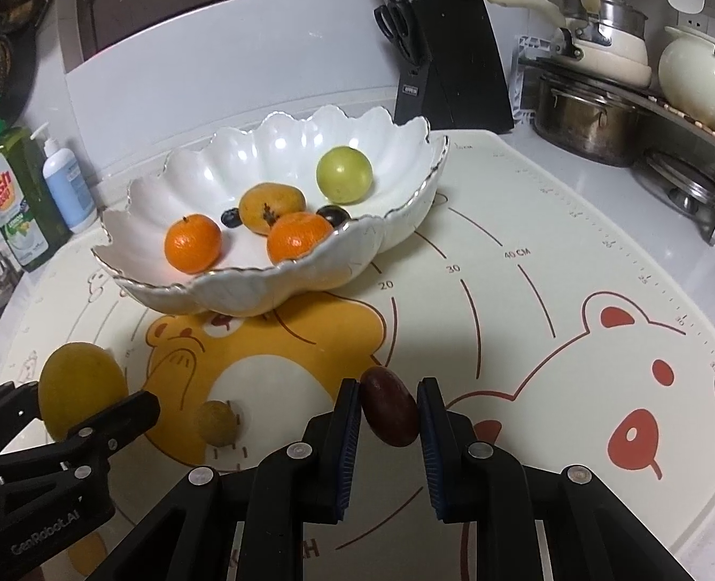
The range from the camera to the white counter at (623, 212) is 270 mm.
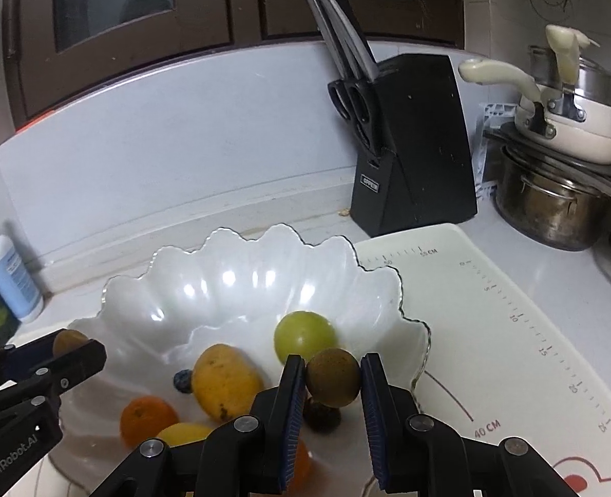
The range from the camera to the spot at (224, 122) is 374 mm.
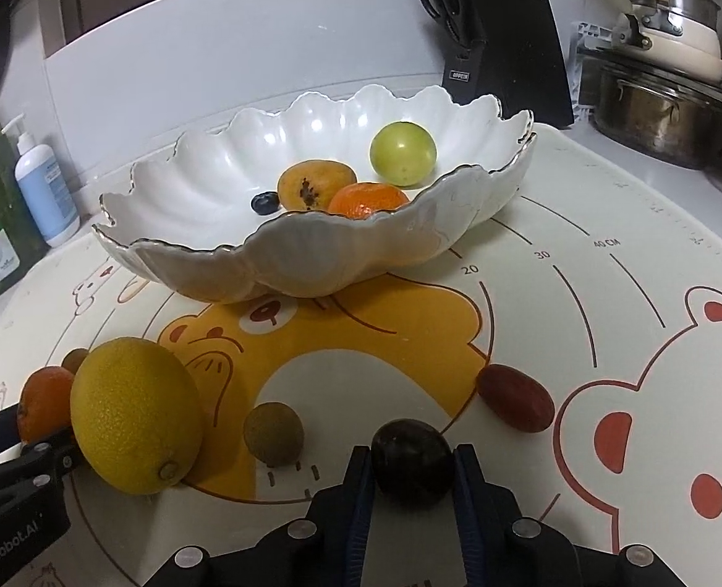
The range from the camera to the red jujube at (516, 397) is 122 mm.
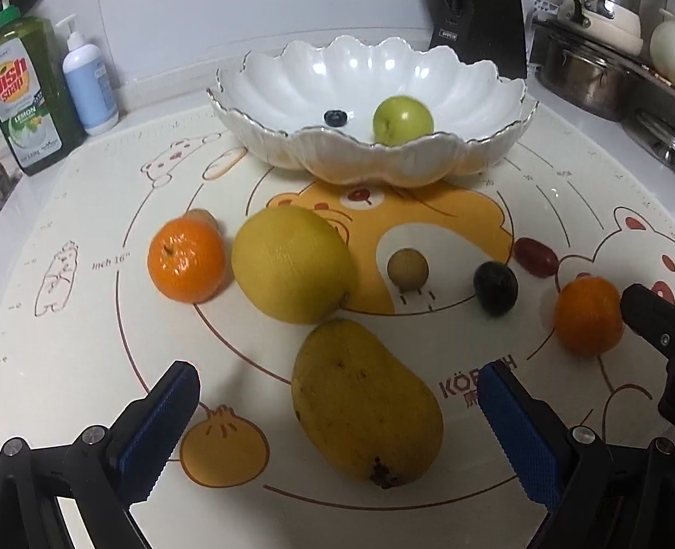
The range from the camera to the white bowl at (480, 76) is 294 mm.
